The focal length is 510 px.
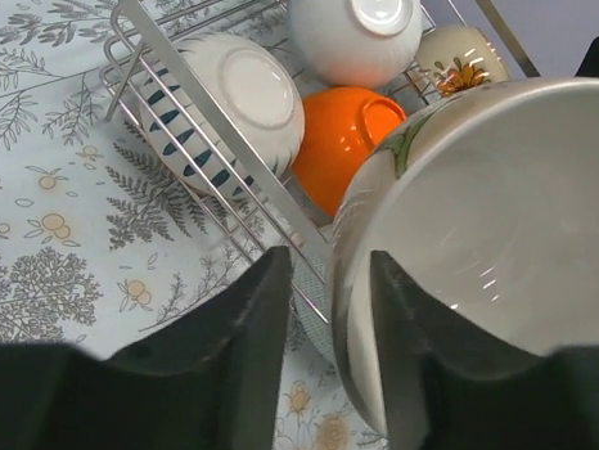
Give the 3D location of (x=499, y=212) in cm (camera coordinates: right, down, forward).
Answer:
(6.6, -0.4, 16.2)

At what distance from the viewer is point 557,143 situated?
0.455 feet

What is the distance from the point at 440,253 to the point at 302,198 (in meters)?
0.238

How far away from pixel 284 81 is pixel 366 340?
23.1cm

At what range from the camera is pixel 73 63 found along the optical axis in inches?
13.03

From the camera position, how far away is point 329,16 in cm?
37.2

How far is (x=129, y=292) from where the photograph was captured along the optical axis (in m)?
0.307

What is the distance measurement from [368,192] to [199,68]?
20.4cm

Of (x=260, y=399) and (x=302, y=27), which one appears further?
(x=302, y=27)

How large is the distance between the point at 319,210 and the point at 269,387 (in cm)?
29.1

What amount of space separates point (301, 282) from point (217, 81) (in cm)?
14.4

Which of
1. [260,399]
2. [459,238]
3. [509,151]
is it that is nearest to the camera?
[260,399]

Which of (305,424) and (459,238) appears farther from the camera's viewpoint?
(305,424)

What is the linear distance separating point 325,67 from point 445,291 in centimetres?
27.2

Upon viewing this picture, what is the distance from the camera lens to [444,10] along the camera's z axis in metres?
0.674

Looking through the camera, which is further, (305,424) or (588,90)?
(305,424)

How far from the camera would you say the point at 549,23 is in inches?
23.62

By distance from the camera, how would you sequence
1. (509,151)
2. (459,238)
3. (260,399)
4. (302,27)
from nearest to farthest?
1. (260,399)
2. (509,151)
3. (459,238)
4. (302,27)

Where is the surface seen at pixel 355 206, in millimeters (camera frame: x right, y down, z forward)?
(14, -5, 126)

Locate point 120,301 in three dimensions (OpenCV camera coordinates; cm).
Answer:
(-10.4, 4.4, 30.2)

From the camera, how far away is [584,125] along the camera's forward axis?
0.129 meters

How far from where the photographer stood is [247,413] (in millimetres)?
77

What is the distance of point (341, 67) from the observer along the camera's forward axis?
39.1 cm
